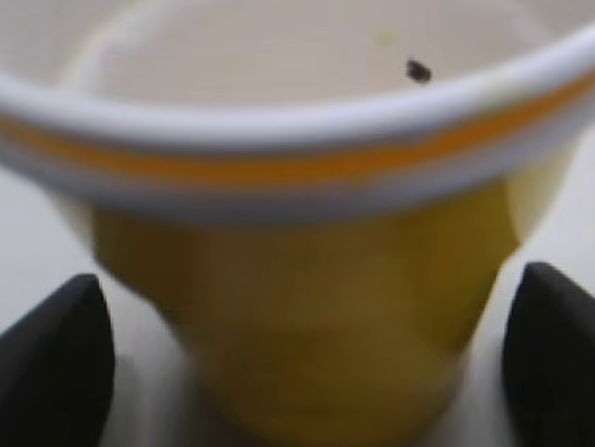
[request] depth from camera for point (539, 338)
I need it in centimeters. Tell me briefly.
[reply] From the lens, point (539, 338) is about 10.8 centimeters away.
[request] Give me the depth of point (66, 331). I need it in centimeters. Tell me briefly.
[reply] The camera is separated from point (66, 331) by 10.1 centimeters.
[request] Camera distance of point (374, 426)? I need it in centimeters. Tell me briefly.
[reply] Looking through the camera, point (374, 426) is about 10.7 centimeters away.
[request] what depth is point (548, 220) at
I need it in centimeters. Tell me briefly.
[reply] From the lens, point (548, 220) is about 13.7 centimeters away.
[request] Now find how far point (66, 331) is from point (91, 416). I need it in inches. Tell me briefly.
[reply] The segment joining point (91, 416) and point (66, 331) has a length of 0.7 inches.
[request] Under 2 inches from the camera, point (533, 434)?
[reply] No.
